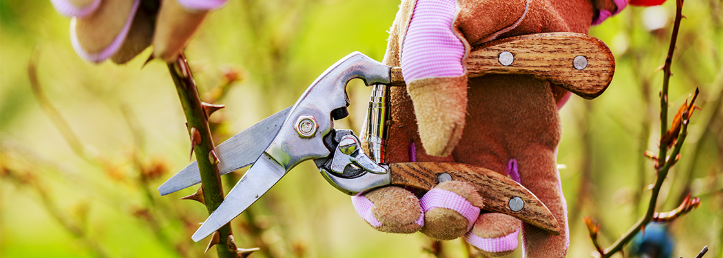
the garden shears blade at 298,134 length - 10.8 cm
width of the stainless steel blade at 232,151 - 1.3 cm
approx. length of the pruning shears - 19.9 cm
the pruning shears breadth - 5.4 cm
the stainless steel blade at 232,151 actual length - 6.8 cm
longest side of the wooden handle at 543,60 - 8.8 cm
